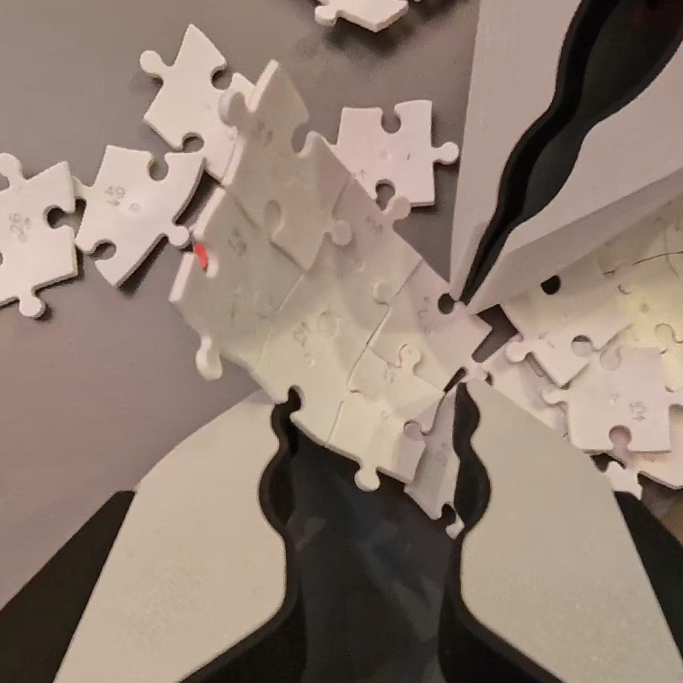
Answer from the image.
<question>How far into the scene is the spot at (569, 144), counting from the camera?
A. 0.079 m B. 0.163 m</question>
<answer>B</answer>
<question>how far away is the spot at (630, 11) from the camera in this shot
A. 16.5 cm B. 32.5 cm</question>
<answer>A</answer>
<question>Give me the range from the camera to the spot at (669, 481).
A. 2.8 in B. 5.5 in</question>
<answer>B</answer>
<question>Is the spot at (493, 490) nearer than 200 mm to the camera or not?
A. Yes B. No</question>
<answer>A</answer>
